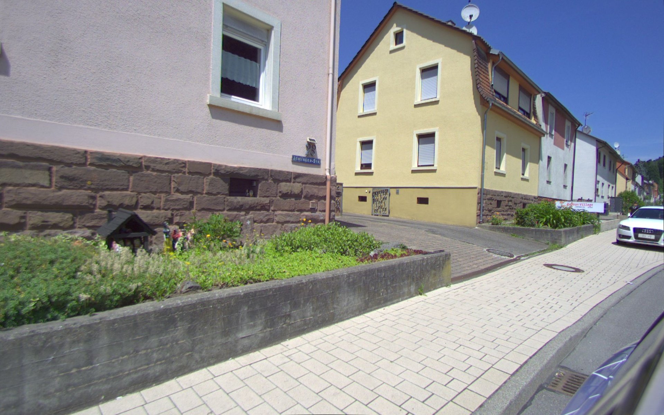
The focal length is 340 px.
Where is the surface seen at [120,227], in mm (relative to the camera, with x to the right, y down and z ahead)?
(-2422, 264, 4012)

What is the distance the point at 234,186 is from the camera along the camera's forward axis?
6.19 meters

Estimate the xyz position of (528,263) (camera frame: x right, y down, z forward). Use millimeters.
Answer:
(4607, 1320, 7881)

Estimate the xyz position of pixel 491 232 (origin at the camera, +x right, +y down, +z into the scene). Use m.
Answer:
(5.68, 0.98, 11.91)

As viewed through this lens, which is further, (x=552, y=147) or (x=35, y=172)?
(x=552, y=147)

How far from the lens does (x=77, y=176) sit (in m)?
4.40

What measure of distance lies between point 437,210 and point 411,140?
10.9 feet

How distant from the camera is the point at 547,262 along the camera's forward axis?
8.19m

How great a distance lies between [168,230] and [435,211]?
38.6 ft

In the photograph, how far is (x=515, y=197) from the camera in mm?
16117

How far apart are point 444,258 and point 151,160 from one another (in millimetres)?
5859

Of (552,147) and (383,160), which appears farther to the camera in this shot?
(552,147)

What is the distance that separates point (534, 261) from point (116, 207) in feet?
28.2

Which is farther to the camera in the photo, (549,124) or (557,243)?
(549,124)

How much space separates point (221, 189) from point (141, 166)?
4.22 ft

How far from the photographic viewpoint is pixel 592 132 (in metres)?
32.4

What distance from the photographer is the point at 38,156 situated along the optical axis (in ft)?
13.6

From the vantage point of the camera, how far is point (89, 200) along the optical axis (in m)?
4.51

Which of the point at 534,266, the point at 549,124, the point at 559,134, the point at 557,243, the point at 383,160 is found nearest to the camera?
the point at 534,266

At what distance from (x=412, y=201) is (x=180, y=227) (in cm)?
1175

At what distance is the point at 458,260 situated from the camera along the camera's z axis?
745 centimetres

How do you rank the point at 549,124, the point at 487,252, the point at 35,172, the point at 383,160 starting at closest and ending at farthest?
the point at 35,172 → the point at 487,252 → the point at 383,160 → the point at 549,124

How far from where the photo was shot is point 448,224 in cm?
1287
